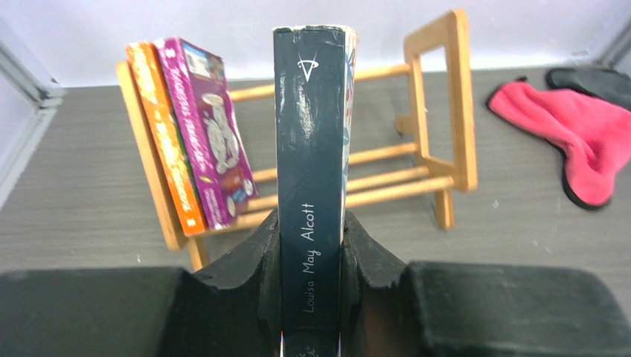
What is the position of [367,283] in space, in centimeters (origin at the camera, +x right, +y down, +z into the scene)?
(1.0, 2.0, 6.2)

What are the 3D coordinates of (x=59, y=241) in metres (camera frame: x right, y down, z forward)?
(-0.379, 0.090, 0.470)

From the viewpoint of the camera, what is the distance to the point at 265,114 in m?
0.594

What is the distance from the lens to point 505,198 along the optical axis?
48.5 centimetres

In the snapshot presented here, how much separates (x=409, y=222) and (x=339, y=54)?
410mm

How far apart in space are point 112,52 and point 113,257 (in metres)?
0.402

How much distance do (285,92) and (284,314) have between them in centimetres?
7.9

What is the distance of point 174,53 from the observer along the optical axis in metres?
0.307

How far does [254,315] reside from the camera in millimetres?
70

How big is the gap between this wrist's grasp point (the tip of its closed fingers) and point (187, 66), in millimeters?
242

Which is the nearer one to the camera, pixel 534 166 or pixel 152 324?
pixel 152 324

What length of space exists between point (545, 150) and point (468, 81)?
29.7cm

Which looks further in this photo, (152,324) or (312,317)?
(312,317)

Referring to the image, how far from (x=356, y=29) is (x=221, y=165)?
402 mm

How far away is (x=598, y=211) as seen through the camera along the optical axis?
46.9cm

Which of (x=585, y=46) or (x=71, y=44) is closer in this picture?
(x=71, y=44)

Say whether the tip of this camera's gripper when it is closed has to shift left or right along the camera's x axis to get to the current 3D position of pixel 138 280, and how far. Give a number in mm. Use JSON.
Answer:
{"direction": "left", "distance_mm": 16}

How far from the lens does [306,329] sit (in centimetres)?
12.0

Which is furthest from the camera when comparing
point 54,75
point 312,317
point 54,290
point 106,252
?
point 54,75

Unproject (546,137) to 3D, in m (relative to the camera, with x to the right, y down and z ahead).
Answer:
(0.387, -0.073, 0.533)

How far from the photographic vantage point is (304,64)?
0.311 ft

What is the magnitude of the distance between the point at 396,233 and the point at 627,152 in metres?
0.371

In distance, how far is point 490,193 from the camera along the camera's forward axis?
0.492 meters

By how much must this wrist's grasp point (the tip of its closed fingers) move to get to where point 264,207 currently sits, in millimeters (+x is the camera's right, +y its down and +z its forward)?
(-67, 20, 293)

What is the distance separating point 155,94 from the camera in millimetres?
311

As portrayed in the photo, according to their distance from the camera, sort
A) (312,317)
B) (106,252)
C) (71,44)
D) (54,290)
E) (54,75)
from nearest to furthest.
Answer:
(54,290)
(312,317)
(106,252)
(71,44)
(54,75)

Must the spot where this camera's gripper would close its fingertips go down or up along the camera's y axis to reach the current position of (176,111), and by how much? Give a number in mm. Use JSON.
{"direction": "up", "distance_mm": 87}
